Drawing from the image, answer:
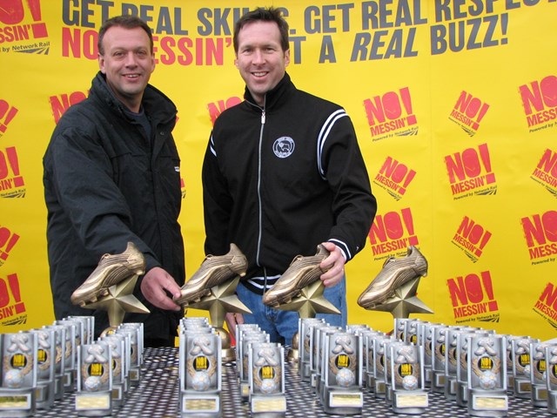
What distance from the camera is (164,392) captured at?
168cm

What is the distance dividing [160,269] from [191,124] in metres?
1.98

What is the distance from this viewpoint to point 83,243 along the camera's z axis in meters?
2.16

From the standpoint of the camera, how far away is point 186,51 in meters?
4.00

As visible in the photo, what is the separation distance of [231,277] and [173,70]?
2098 mm

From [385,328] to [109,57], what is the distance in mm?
2148

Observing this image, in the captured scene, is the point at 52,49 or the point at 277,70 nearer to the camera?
the point at 277,70

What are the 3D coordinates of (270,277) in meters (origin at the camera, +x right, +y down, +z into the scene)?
(-0.03, 0.24, 2.53)

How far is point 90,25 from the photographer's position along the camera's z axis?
152 inches

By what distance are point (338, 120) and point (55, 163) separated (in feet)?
3.24

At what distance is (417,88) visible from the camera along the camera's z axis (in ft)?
13.0

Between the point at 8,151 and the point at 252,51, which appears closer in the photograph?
the point at 252,51

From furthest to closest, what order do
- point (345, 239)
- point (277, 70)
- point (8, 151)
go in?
point (8, 151)
point (277, 70)
point (345, 239)

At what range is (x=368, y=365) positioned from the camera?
5.84 feet

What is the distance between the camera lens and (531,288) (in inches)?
146

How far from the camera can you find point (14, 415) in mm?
1442

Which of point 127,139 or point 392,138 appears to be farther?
point 392,138

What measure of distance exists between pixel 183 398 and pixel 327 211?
1245mm

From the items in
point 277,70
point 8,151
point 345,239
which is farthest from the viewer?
point 8,151

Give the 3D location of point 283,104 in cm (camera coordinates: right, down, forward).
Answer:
(2, -39, 266)

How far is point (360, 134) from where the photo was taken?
4.01m

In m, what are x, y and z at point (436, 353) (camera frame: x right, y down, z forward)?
(0.40, 0.36, 1.80)

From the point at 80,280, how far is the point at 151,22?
6.74 ft
